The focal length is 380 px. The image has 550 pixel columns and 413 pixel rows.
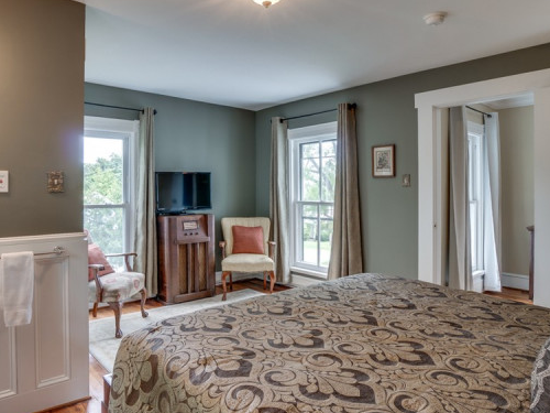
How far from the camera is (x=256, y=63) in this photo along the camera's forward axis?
3.51 meters

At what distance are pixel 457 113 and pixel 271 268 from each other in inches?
108

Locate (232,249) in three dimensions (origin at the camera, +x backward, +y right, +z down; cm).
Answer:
(-508, -58, 56)

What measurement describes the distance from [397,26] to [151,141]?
114 inches

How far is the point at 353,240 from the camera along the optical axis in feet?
14.5

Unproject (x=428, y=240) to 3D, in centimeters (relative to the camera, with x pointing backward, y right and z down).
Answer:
(-388, 147, 32)

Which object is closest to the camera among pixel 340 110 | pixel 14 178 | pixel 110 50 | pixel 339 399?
pixel 339 399

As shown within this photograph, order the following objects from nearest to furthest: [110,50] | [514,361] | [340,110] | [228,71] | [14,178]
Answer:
[514,361]
[14,178]
[110,50]
[228,71]
[340,110]

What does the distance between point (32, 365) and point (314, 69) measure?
10.9ft

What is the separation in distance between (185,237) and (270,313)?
2.86 m

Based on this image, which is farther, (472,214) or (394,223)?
(472,214)

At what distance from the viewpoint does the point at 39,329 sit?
223cm

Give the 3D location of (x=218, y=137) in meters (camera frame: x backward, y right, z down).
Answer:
(-5.28, -0.81, -0.98)

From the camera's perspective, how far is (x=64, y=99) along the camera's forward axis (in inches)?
88.5

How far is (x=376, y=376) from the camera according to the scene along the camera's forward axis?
1.22 m

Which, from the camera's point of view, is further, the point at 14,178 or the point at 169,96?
the point at 169,96

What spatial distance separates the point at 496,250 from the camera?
5165mm

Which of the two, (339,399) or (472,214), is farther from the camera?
(472,214)

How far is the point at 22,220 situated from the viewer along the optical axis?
7.00ft

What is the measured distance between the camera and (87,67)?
11.5 ft

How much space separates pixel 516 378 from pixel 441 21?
91.2 inches

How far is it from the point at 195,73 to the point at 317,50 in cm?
129

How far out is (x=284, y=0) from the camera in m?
2.33
